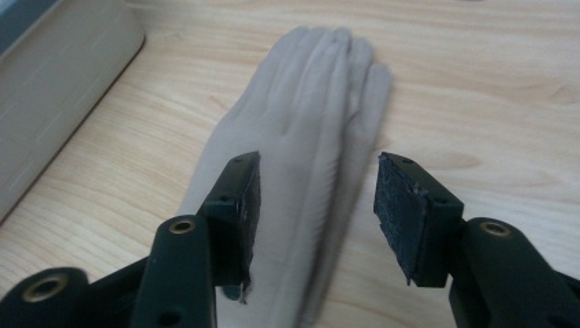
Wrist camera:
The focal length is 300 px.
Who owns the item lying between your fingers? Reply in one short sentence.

I can't tell who owns it from this photo.

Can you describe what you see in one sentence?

Pale grey fabric that looks like a pair of gloves lies on a light wood-grain surface between my open black gripper fingers, with part of a whitish box-like object at the upper left.

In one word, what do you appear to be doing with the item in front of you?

Grasping

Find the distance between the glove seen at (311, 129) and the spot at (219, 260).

124 mm

